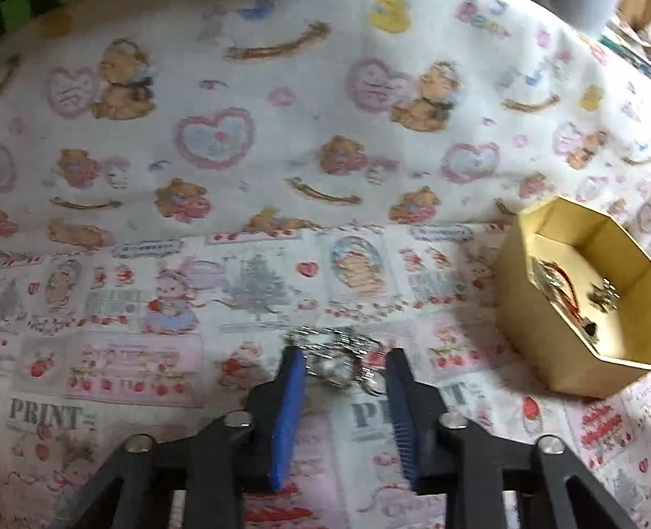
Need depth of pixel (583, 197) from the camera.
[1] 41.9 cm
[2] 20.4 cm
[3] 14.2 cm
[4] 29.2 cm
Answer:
[2]
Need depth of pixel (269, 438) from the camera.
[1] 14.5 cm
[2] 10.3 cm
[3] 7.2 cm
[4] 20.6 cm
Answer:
[3]
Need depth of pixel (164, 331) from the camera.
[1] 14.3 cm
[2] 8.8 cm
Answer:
[1]
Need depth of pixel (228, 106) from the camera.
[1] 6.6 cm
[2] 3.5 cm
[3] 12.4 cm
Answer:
[3]
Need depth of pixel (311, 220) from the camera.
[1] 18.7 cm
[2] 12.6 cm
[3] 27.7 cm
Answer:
[1]
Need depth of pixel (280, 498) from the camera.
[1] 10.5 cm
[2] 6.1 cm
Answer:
[1]
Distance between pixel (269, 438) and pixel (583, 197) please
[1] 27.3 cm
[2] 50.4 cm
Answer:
[1]
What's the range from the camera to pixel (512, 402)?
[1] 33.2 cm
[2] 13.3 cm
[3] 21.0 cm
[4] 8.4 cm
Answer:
[2]
